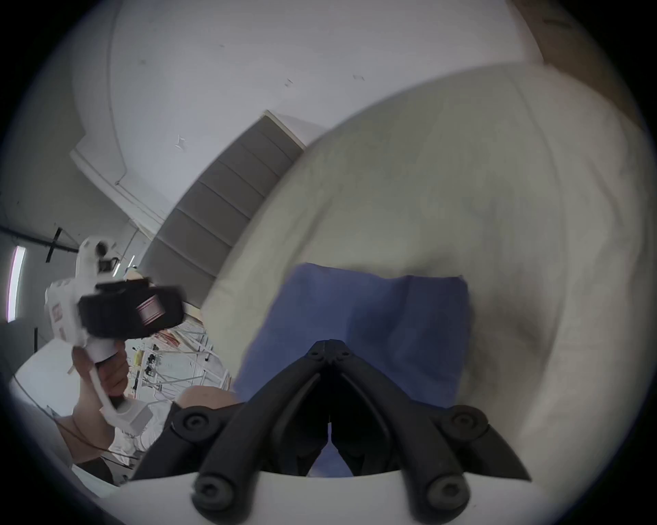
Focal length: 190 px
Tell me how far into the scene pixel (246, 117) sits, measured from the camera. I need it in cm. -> The camera is 103.8 centimeters from pixel (246, 117).
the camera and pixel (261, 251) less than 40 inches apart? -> yes
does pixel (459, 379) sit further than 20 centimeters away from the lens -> no
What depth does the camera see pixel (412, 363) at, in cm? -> I'd estimate 12.1 centimeters.
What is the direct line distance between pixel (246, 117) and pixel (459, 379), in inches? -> roughly 62.9 inches
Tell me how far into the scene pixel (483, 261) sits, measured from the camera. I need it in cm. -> About 13.3 centimeters from the camera.
